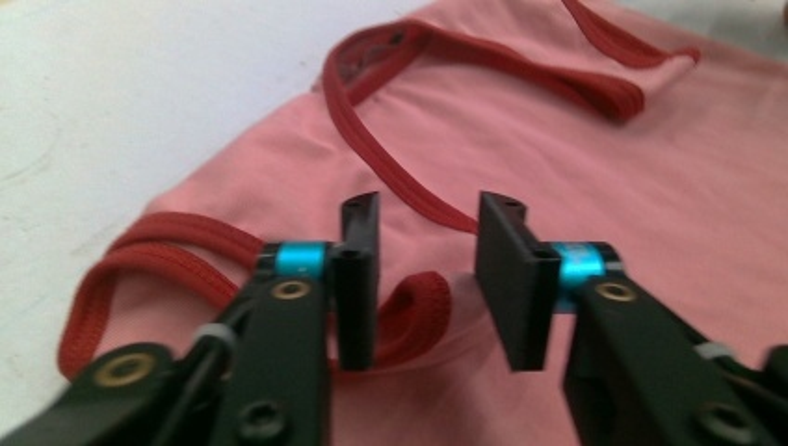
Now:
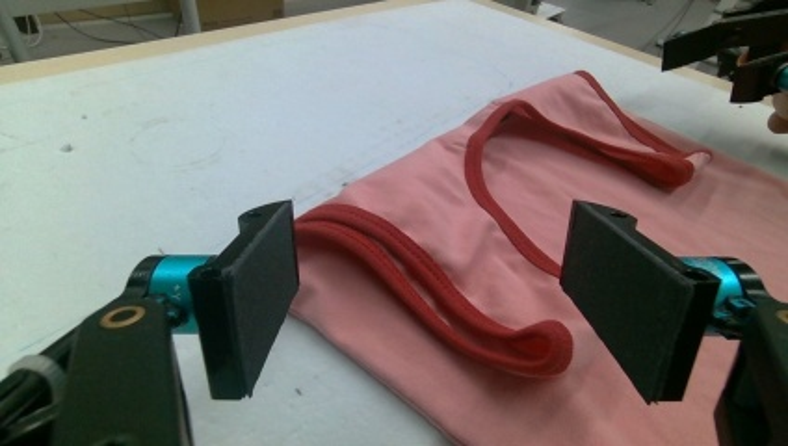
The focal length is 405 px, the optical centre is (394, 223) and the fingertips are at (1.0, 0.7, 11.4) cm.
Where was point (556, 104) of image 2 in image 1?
[489, 8]
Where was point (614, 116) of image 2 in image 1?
[568, 15]
